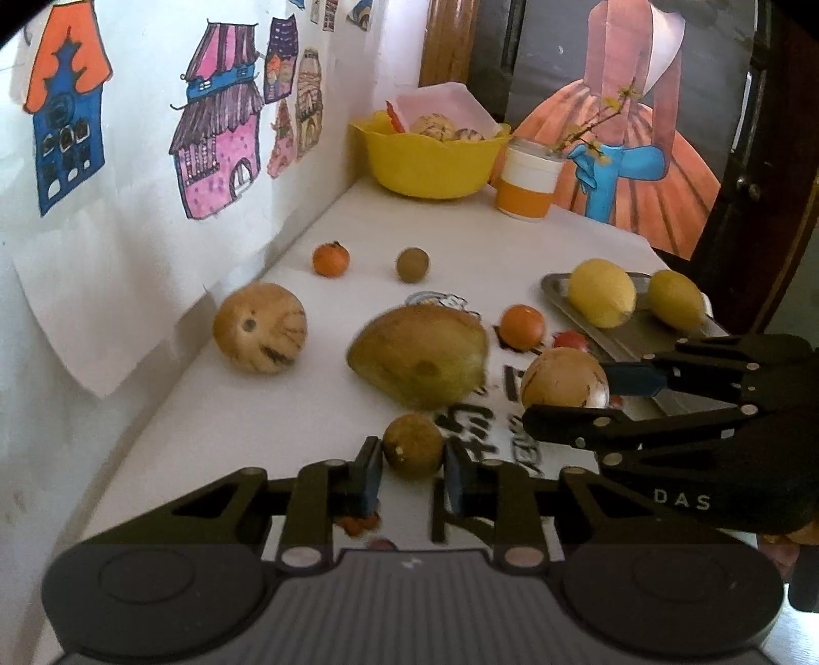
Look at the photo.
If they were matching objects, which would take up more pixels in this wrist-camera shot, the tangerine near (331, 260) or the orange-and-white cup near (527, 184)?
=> the tangerine
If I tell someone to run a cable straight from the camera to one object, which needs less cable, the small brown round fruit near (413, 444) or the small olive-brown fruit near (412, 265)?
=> the small brown round fruit
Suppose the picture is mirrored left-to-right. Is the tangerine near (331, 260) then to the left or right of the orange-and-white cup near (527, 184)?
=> right
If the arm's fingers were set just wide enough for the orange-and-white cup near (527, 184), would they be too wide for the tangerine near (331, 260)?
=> yes
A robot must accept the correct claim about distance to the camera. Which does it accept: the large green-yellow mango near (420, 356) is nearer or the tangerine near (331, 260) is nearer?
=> the large green-yellow mango is nearer
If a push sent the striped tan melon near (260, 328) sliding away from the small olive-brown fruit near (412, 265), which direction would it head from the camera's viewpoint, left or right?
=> left
